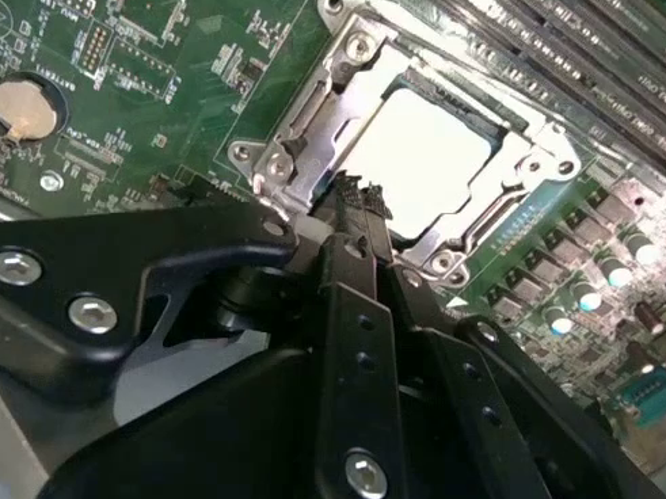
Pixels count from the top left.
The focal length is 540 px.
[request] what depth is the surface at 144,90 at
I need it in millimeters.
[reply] 169
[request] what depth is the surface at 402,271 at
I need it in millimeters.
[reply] 129
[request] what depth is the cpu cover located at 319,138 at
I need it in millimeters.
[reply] 171
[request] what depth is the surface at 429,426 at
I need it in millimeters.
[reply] 87
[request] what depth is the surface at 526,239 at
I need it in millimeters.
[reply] 200
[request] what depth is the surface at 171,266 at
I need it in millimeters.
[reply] 86
